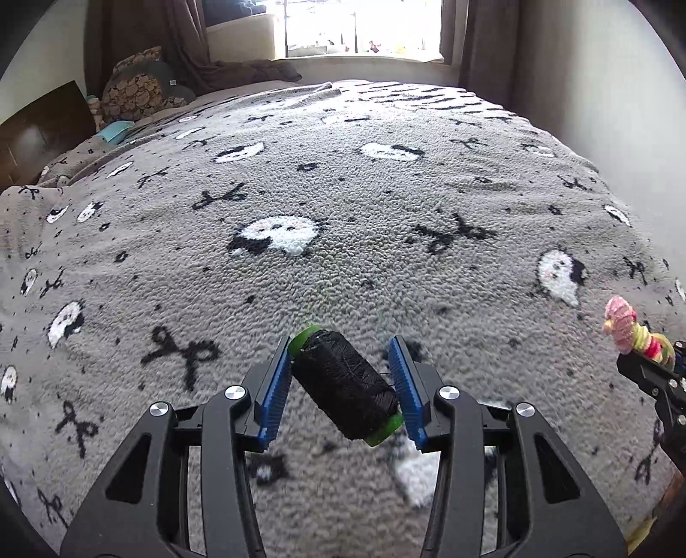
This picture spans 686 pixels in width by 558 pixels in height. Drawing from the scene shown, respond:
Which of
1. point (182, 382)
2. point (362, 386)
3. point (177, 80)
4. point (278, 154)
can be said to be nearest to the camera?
point (362, 386)

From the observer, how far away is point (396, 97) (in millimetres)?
698

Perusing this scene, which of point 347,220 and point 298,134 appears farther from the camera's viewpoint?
point 298,134

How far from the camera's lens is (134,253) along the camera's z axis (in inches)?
10.06

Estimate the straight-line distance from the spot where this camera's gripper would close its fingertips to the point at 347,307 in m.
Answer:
0.07

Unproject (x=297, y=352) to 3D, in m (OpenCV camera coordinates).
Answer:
(-0.019, 0.030, 0.101)

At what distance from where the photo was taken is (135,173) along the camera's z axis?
1.368 feet

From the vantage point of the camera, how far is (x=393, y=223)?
263 mm

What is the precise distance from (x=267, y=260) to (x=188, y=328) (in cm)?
9.5

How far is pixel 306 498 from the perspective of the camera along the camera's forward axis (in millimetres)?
113

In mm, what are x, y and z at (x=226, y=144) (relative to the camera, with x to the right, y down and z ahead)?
(-233, -261, 439)

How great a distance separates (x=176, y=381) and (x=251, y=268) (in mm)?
121

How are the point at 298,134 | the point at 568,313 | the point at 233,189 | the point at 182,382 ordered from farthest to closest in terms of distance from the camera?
the point at 298,134 → the point at 233,189 → the point at 568,313 → the point at 182,382

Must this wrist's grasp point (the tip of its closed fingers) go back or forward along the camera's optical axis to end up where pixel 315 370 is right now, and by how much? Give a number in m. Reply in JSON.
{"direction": "back", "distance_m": 0.034}

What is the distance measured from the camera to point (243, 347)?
182 millimetres

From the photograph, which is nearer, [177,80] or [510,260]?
[510,260]

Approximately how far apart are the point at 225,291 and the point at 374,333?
133 millimetres

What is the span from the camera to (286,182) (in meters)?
0.32

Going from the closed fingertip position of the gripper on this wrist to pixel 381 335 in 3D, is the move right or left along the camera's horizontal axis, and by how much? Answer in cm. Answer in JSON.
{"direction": "right", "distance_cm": 2.7}

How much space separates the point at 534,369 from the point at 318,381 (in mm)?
172

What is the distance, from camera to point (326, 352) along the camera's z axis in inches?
3.88

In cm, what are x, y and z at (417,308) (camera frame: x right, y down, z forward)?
(5.7, 2.5, 19.9)

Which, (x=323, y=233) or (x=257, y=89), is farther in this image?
(x=257, y=89)

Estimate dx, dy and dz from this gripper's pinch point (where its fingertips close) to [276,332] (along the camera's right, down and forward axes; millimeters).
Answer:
(-50, 7, 60)

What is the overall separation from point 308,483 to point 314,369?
90 mm

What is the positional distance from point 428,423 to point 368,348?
0.11 m

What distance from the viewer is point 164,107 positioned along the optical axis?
89.3 cm
